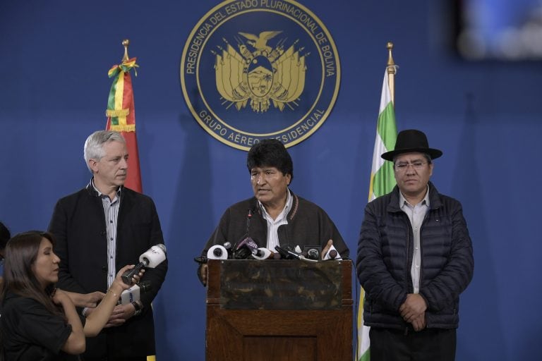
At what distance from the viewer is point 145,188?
8.74 m

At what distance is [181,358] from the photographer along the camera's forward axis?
8703 mm

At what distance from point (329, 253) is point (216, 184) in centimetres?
409

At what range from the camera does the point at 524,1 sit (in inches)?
331

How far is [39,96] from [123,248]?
298 cm

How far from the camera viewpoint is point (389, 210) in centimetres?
593

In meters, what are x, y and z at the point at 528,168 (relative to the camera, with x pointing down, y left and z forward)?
(-0.07, -1.64, 8.80)

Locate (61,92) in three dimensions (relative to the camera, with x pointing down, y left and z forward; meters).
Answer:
(-0.56, 1.32, 8.74)

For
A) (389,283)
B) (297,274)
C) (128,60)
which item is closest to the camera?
(297,274)

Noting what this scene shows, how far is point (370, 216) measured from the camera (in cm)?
601

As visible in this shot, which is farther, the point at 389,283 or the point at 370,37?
the point at 370,37

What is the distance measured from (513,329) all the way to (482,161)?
1.08m

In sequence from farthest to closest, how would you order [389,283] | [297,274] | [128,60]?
[128,60]
[389,283]
[297,274]

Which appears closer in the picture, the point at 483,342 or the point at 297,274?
the point at 297,274

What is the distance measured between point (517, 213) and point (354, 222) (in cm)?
104

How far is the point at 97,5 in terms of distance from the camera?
879 cm

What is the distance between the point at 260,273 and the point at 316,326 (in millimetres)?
243

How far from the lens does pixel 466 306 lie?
874 cm

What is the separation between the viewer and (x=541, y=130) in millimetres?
8820

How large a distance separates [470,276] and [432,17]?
11.2ft

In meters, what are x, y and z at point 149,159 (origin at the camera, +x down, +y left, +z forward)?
(-0.13, 0.76, 8.73)

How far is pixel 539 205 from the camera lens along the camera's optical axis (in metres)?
8.80

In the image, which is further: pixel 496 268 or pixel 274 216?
pixel 496 268
